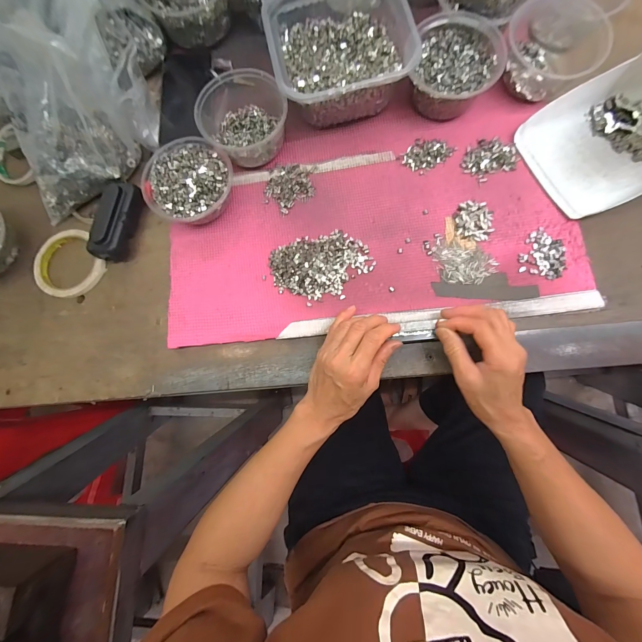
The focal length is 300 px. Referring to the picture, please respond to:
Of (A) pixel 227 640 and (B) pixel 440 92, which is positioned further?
(B) pixel 440 92

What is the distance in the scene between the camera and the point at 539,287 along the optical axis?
361 millimetres

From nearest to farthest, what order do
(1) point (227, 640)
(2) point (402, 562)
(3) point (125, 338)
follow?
(1) point (227, 640) < (2) point (402, 562) < (3) point (125, 338)

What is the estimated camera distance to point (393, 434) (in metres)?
0.93

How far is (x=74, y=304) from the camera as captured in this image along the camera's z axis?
41.5 cm

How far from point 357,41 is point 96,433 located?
90.4 cm

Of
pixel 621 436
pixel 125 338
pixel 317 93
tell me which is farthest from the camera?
pixel 621 436

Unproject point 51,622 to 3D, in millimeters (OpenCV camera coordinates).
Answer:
(-322, 360, 359)

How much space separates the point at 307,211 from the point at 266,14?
236 mm

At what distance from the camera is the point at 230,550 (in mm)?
311

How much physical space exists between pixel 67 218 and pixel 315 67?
406mm

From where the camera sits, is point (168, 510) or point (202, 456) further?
point (202, 456)

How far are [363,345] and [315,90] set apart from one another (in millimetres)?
316

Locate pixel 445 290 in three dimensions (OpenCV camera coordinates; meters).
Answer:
(0.154, -0.037, 0.371)

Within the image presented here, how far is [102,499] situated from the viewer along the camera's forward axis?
0.95 meters

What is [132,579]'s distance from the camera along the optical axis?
1.376 ft

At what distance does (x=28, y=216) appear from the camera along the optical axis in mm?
437

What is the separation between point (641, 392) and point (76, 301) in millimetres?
1187

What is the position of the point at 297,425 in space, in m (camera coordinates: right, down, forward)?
(-0.027, 0.120, 0.343)

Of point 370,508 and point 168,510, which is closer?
point 370,508

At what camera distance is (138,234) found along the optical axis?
42.4 centimetres

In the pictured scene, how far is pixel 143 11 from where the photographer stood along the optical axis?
1.393 feet

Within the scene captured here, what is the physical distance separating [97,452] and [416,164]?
0.86 m
